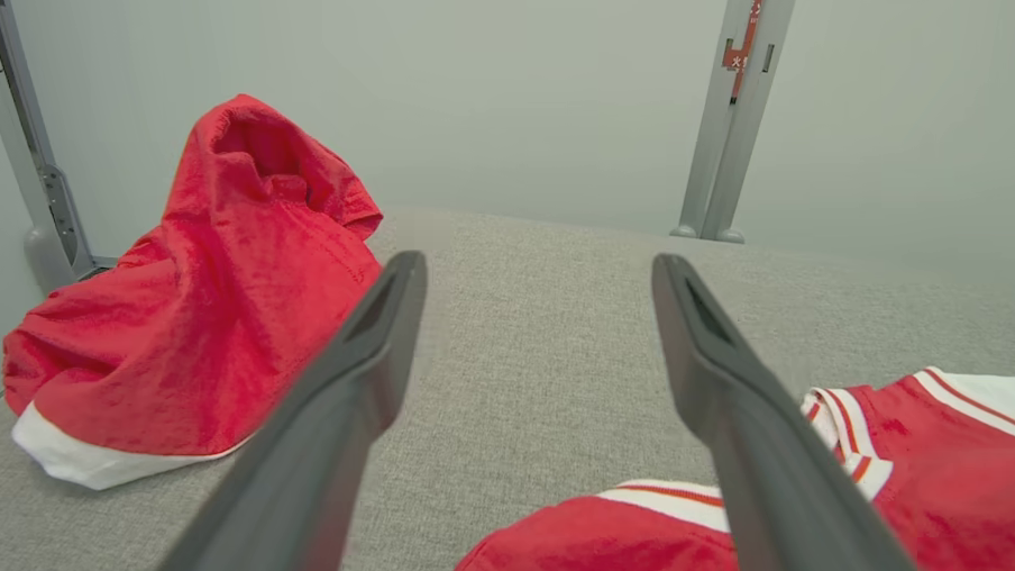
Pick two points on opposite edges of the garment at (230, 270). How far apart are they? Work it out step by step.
Real size ≈ 20.0 cm
Opposite edges: (50, 474), (334, 154)
Size in pixels = sqrt((334 - 50)^2 + (474 - 154)^2) = 428 px
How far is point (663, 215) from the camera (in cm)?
78.4
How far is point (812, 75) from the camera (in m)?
0.68
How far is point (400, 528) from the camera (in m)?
0.22
